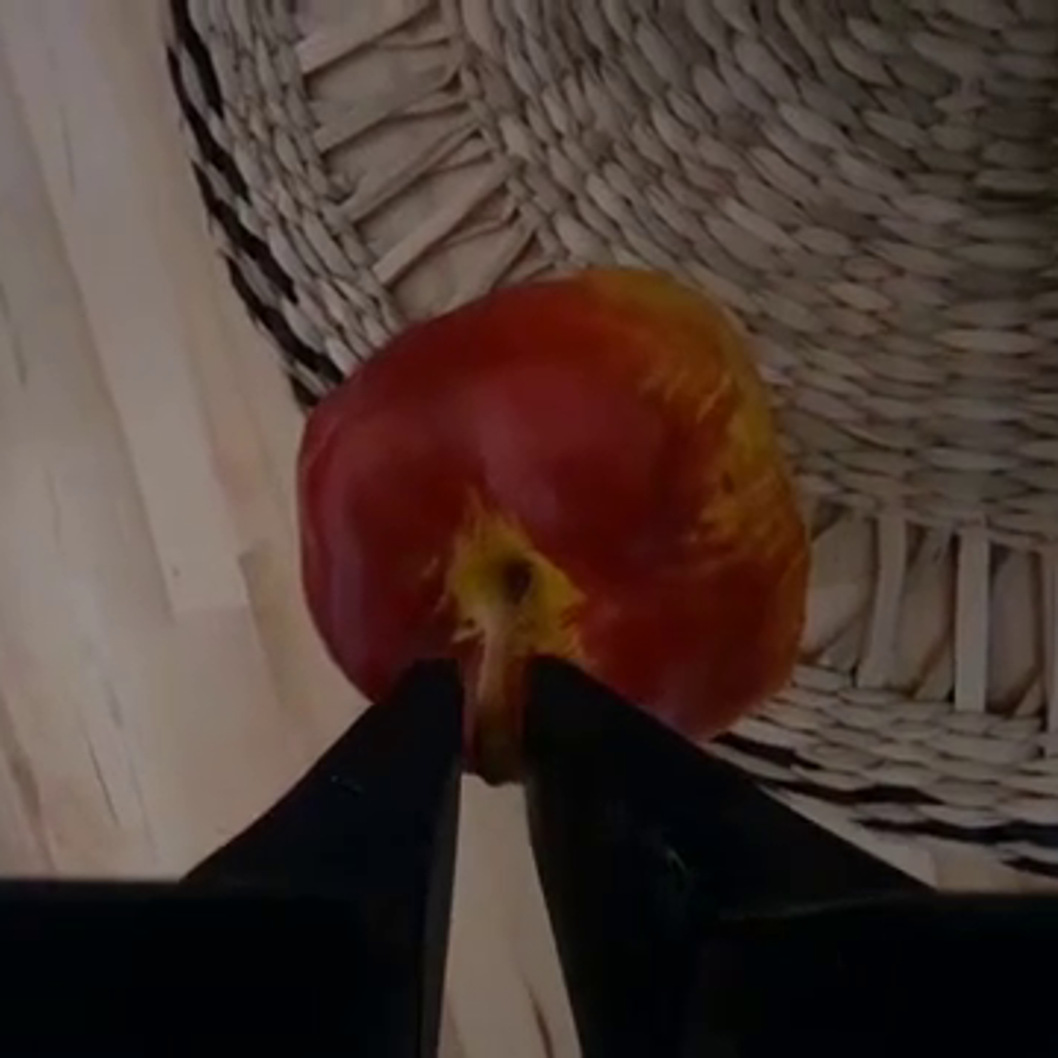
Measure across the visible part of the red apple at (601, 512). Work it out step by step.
Actual span ≈ 6.4 cm
Opposite edges: (304, 581), (788, 469)
Apparent span = √((788 - 304)² + (581 - 469)²) = 497 px
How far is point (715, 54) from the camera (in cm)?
17.2
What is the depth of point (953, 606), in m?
0.177
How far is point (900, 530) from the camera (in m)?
0.177
